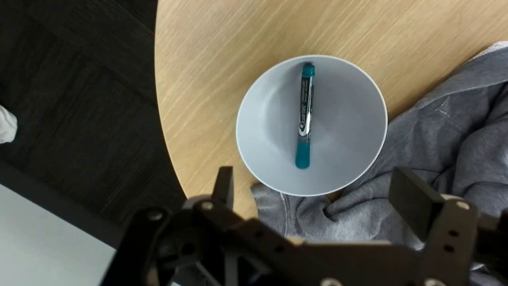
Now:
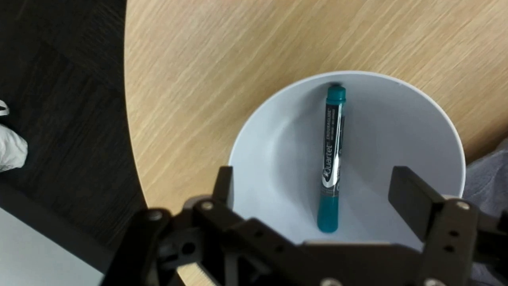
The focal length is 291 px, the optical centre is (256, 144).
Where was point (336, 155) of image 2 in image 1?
[308, 113]
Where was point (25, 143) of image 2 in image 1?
[15, 118]
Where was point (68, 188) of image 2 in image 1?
[60, 161]
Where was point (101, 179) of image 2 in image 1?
[92, 152]
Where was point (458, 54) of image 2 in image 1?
[390, 43]
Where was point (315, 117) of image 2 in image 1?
[293, 86]
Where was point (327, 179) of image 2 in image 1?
[302, 130]
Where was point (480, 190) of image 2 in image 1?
[404, 136]
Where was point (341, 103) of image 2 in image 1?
[312, 76]
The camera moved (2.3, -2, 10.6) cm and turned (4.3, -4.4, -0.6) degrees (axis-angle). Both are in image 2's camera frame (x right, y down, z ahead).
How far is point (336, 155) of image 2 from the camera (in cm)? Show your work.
Match in image 1: (308, 113)
Lens distortion: small
Without the rotation = (308, 113) rotated by (-4.3, 4.4, 0.6) degrees = (331, 135)
Disparity in y = 135 - 155 = -20 px
Pixels from centre = 135 - 144 = -9 px
Depth = (focal length * move down - pixels from centre * move ahead) / disparity = (291 * (-2) - (-9) * 10.6) / (-20) = (-582 - (-95.4)) / (-20) = -486.6 / (-20) = 24.3 cm
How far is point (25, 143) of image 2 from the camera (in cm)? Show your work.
Match in image 1: (15, 118)
Lens distortion: small
Without the rotation = (15, 118) rotated by (-4.3, 4.4, 0.6) degrees = (51, 139)
Disparity in x = 51 - 25 = 26 px
Pixels from centre = 51 - 256 = -205 px
Depth = (focal length * move right - pixels from centre * move ahead) / disparity = (291 * 2.3 - (-205) * 10.6) / 26 = (669.3 - (-2173)) / 26 = 2842.3 / 26 = 109.3 cm
